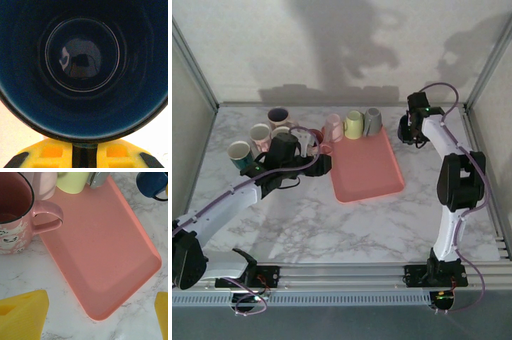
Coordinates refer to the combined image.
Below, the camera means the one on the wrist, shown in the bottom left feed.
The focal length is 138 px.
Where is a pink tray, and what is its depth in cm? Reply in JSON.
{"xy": [104, 259], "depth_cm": 32.6}
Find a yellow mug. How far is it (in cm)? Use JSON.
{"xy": [71, 180], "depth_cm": 30.5}
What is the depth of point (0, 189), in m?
0.19
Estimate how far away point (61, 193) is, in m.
0.33
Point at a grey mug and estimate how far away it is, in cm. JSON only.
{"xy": [99, 177], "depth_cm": 34.5}
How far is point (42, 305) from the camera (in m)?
0.09
